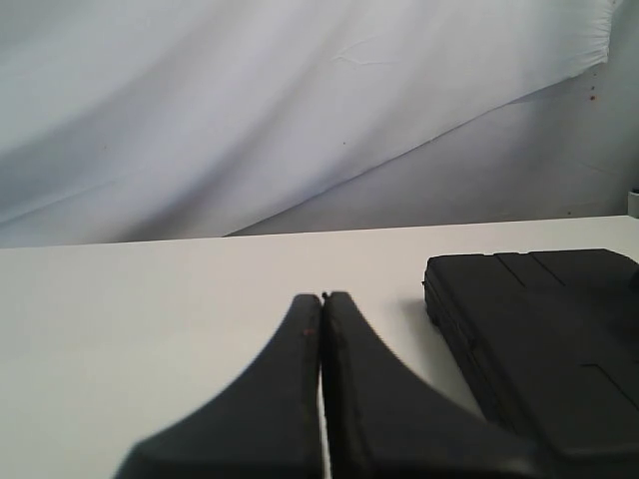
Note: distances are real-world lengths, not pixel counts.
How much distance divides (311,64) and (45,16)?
414 mm

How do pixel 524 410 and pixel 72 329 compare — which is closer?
pixel 524 410

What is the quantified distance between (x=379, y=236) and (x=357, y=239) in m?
0.036

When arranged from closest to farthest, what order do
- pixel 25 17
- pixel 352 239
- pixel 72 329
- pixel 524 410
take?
pixel 524 410 < pixel 72 329 < pixel 352 239 < pixel 25 17

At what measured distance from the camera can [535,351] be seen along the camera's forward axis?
368 millimetres

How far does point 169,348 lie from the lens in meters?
0.460

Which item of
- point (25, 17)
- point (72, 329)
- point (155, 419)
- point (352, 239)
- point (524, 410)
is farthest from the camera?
point (25, 17)

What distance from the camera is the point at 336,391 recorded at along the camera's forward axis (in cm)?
8.7

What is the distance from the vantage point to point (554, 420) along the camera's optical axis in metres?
0.305

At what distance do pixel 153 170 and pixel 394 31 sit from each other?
0.477 metres

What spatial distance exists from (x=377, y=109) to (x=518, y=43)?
25.8cm

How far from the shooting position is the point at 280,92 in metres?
0.837

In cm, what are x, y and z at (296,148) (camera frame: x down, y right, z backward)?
(-12.5, -3.9, -88.5)

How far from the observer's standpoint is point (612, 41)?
844 millimetres

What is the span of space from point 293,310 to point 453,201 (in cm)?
93.5

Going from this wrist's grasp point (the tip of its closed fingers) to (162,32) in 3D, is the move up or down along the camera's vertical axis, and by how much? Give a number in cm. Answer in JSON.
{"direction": "up", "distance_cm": 32.1}

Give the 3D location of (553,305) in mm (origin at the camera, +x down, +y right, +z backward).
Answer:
(76, 202, -425)

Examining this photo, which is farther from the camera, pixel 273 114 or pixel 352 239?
pixel 273 114

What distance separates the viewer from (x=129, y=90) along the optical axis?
31.67 inches

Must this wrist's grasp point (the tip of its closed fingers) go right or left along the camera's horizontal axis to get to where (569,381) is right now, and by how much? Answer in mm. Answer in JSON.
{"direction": "right", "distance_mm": 169}

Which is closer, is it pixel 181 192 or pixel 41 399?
pixel 41 399

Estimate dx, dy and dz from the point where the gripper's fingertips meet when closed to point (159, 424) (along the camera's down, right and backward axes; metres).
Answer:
(0.126, -0.122, -0.257)

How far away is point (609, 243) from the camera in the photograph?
2.186ft

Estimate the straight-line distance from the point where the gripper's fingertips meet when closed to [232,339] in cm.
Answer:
37.1

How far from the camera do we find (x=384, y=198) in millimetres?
968

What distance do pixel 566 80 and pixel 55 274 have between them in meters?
0.865

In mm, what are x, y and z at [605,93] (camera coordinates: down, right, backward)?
(-223, 517, -892)
